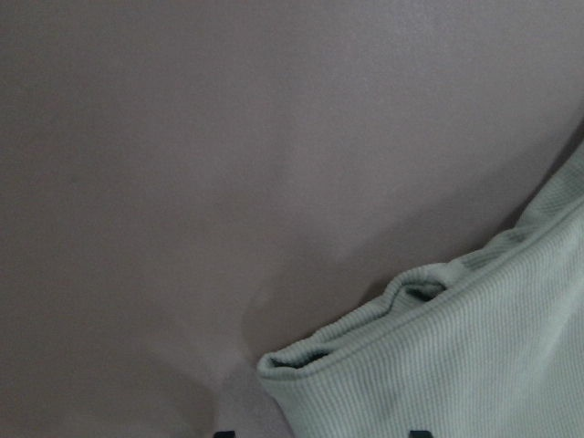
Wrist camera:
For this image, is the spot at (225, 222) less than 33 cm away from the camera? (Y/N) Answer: Y.
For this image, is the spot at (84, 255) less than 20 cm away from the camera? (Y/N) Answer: Y.
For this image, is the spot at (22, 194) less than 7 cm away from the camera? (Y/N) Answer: N.
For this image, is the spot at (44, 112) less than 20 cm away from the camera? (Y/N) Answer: Y.
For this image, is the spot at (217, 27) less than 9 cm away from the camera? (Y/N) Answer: N.
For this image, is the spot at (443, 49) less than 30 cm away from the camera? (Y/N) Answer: Y.
